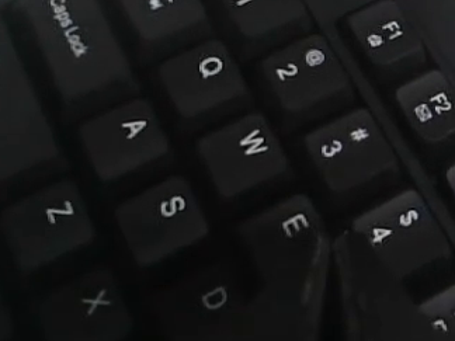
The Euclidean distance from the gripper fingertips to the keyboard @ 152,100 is 0.058 m.
